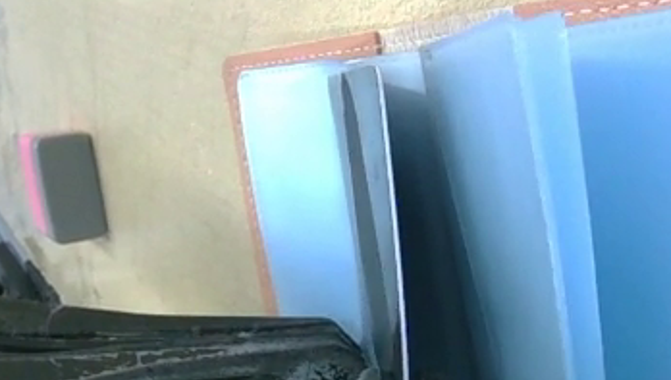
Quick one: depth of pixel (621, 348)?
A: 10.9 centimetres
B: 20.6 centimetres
A: 10.9 centimetres
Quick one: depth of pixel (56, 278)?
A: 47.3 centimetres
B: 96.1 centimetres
A: 47.3 centimetres
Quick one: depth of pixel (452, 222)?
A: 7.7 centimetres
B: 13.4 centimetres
B: 13.4 centimetres
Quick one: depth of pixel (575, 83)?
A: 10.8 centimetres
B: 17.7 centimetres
A: 10.8 centimetres
